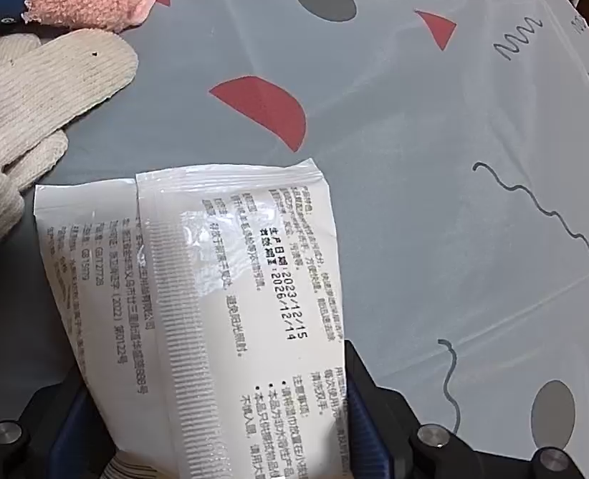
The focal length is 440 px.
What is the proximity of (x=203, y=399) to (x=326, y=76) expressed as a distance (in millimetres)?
135

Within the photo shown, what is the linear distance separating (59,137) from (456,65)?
0.186m

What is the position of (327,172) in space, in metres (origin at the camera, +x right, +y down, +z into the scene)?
(0.012, -0.024, 0.156)

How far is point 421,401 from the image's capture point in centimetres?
13.7

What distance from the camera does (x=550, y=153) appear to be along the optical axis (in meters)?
0.204

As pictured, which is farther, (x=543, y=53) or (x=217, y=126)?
(x=543, y=53)

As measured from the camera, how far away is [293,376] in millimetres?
96

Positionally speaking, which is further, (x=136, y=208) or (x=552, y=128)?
(x=552, y=128)

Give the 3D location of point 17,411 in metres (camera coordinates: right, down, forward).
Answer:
(-0.076, 0.050, 0.100)

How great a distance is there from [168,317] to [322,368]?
37mm

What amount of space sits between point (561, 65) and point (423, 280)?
0.697ft

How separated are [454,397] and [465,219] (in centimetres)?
6.9

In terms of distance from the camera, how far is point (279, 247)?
0.104m

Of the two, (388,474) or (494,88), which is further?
(494,88)

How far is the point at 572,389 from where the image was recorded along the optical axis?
160mm

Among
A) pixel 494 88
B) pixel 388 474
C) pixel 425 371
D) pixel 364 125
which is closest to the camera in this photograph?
pixel 388 474

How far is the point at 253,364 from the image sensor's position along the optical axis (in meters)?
0.094

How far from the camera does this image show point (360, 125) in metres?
0.168

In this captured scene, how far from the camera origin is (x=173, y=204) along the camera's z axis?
0.331ft

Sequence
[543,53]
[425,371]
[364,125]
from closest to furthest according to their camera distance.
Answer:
[425,371] → [364,125] → [543,53]

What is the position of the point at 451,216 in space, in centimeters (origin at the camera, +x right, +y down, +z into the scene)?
(6.2, -0.8, 16.6)

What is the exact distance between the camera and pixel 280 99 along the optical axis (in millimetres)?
161

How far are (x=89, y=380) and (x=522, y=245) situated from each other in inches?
6.75
